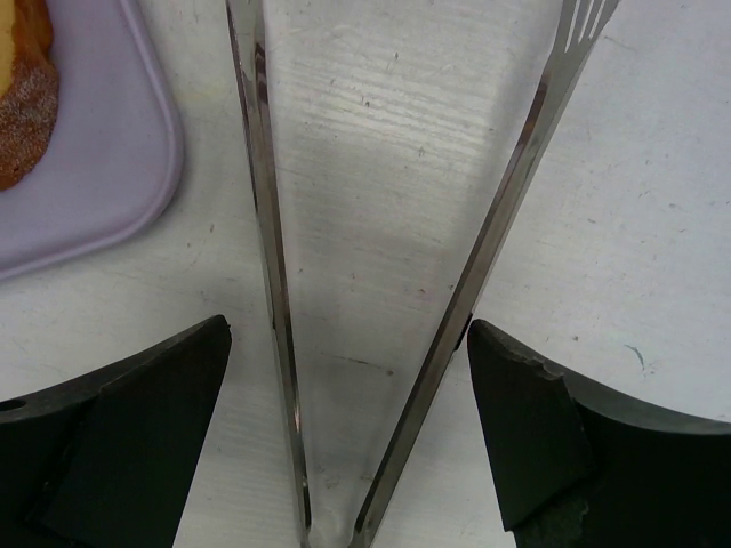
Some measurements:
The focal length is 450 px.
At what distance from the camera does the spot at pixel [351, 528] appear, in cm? Roughly 19.3 cm
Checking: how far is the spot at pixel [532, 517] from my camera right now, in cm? Roughly 9.5 cm
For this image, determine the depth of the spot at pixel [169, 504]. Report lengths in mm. Roughly 108 mm
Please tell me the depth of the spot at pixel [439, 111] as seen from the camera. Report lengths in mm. Roughly 150 mm
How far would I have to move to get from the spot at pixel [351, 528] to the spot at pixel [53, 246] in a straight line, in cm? Roughly 16.3 cm
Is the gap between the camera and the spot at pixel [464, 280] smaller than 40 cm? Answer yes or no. Yes
